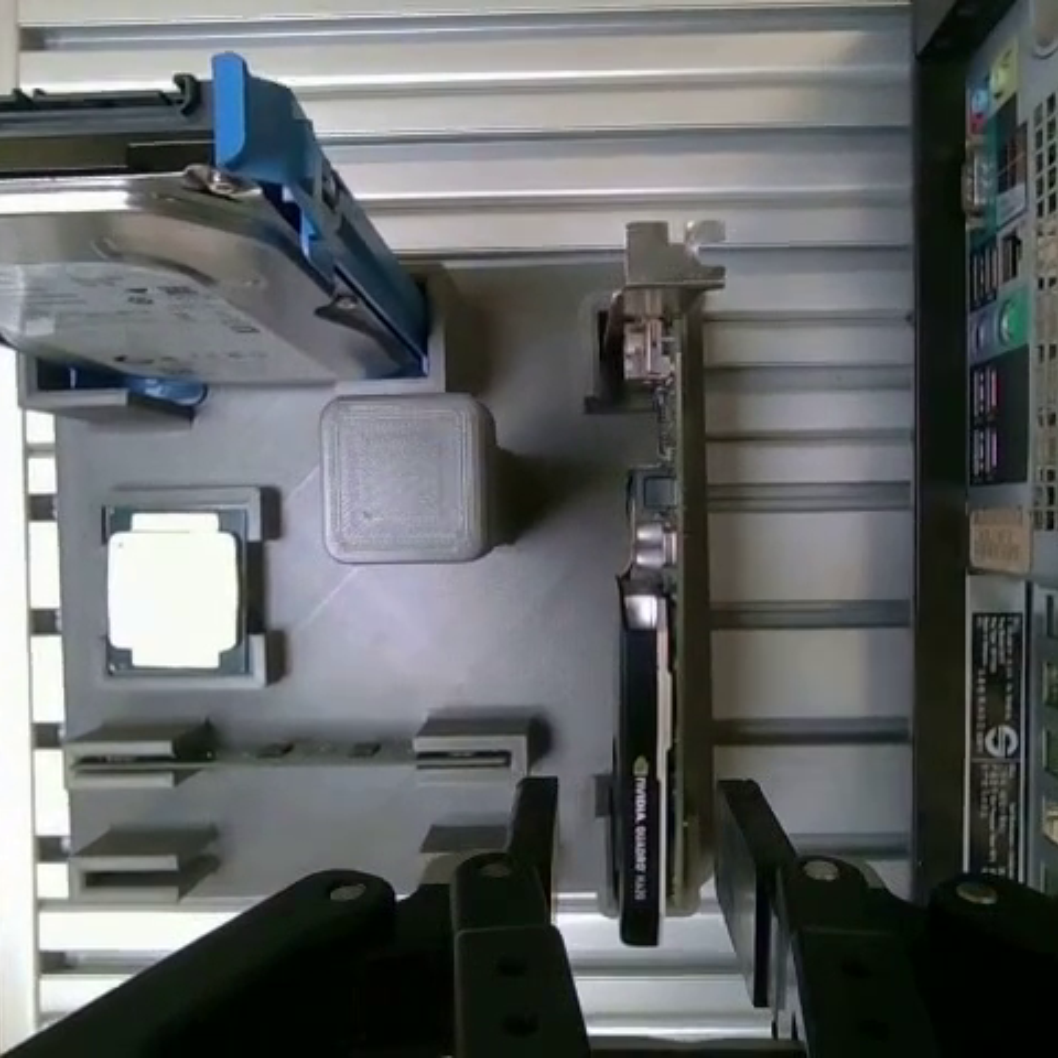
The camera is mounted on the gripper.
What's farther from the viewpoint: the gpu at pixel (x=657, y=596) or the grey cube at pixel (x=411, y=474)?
the gpu
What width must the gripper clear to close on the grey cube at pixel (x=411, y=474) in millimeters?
29 millimetres
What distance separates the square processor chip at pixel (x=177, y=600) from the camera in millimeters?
274 millimetres
